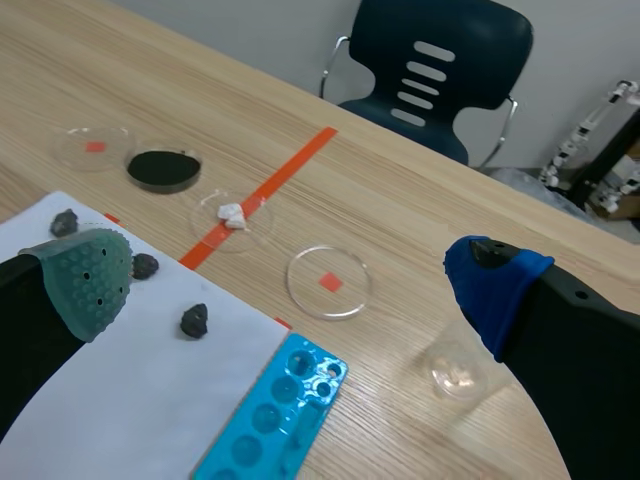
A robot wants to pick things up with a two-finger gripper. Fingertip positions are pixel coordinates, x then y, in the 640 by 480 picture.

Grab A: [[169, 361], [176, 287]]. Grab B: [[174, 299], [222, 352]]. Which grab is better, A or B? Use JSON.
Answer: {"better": "B", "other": "slips"}

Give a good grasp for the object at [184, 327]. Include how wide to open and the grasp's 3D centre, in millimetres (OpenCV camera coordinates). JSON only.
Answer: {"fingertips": [[169, 324], [219, 322]], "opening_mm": 43, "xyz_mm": [-118, 77, 350]}

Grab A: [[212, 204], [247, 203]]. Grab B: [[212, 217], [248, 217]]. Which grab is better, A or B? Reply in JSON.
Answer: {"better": "B", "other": "slips"}

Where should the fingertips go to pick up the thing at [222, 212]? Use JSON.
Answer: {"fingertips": [[215, 225], [248, 211]]}

